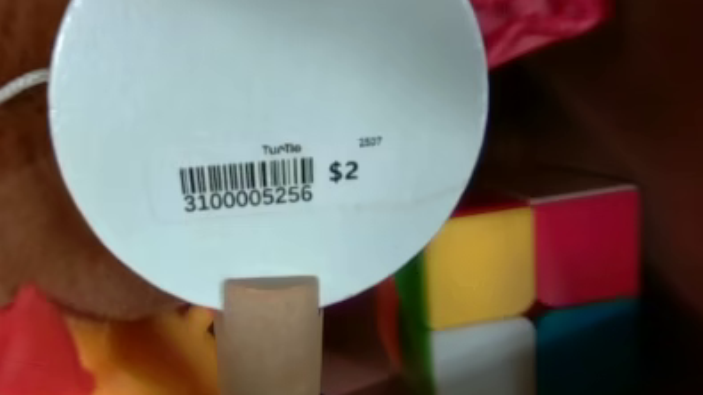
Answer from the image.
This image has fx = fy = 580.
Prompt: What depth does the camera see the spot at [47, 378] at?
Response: 9.8 centimeters.

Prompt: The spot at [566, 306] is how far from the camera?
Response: 13.3 centimeters.

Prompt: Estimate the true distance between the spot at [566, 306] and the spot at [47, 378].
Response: 10.9 centimeters.

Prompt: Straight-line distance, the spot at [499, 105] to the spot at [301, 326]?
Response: 11.2 centimeters.

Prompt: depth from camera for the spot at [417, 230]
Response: 8.1 centimeters.

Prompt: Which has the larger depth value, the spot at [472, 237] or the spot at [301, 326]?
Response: The spot at [472, 237].

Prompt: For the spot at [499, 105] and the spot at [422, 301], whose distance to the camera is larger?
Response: The spot at [499, 105].

